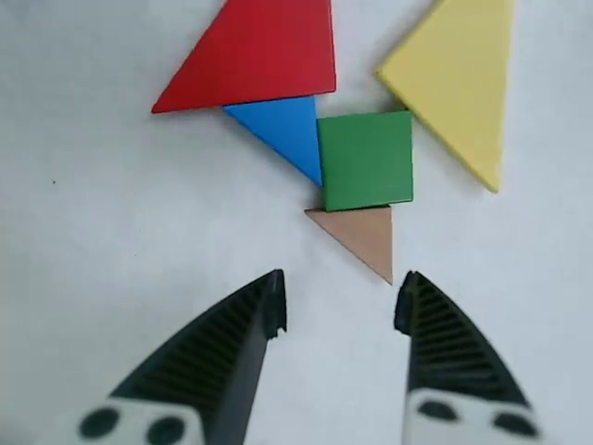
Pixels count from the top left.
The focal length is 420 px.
(1) Grasp planning: width of the green square in mm? Leave out the unit.
Solution: 33
